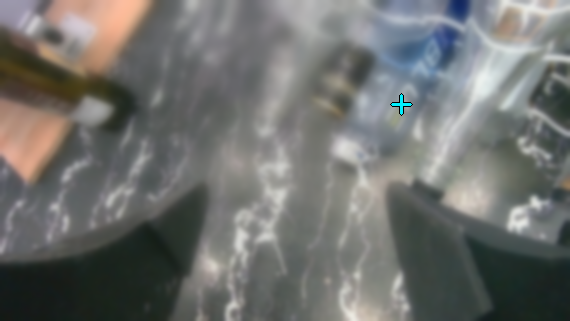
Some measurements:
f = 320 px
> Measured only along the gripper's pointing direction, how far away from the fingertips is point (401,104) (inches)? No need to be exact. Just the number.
6
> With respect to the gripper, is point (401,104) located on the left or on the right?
right
